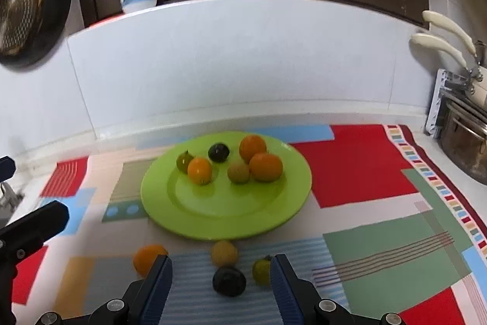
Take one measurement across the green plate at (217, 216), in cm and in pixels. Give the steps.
Physical span ≈ 21.2 cm
Opposite edges: (140, 191), (311, 179)
Apparent span = √((311 - 140)² + (191 - 179)²) = 171 px
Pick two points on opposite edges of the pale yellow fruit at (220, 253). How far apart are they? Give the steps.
Physical span ≈ 2.5 cm
Opposite edges: (210, 255), (238, 251)
Apparent span = √((238 - 210)² + (255 - 251)²) = 28 px
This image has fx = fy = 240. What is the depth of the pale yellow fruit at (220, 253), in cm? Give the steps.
Depth = focal length × physical span / apparent span = 240 × 2.5 / 28 = 21.4 cm
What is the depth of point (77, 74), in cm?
31.0
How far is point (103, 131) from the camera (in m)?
0.387
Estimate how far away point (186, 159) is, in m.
0.320
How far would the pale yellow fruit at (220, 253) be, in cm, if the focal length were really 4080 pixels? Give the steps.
Depth = focal length × physical span / apparent span = 4080 × 2.5 / 28 = 364.3 cm
